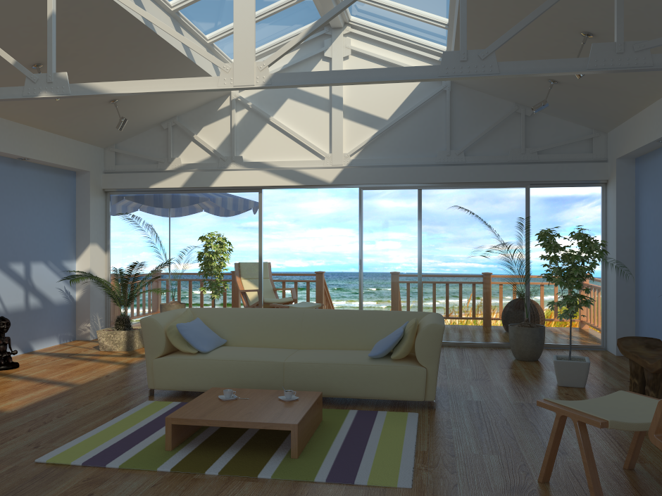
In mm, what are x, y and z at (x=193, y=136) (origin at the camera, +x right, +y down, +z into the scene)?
(-1828, -1477, 8258)

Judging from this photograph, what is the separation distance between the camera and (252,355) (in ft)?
16.2

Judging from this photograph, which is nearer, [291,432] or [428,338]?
[291,432]

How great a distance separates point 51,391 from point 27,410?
0.61 m

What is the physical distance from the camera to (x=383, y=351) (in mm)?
4739

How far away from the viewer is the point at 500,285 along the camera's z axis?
7594mm

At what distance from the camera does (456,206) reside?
7675mm

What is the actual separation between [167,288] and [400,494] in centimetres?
588

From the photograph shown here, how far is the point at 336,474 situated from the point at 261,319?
2411 millimetres

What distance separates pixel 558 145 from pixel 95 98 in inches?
210

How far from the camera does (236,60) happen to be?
3989mm

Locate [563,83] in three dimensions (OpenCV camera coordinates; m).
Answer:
(2.30, -1.63, 6.23)

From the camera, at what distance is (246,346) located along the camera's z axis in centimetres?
551

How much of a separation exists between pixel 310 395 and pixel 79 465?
150 centimetres

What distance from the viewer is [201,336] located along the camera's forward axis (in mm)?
5124

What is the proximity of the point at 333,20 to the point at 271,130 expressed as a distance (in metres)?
1.56

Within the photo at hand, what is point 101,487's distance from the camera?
3132mm

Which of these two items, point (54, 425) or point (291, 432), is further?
point (54, 425)

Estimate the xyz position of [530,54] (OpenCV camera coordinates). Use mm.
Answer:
(1836, -1782, 5775)

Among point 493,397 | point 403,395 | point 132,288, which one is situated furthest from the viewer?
point 132,288

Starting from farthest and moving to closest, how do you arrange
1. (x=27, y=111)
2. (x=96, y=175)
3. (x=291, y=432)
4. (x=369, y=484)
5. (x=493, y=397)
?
(x=96, y=175) > (x=27, y=111) > (x=493, y=397) > (x=291, y=432) > (x=369, y=484)

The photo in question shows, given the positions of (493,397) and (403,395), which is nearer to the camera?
(403,395)

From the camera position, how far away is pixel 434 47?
7635 millimetres
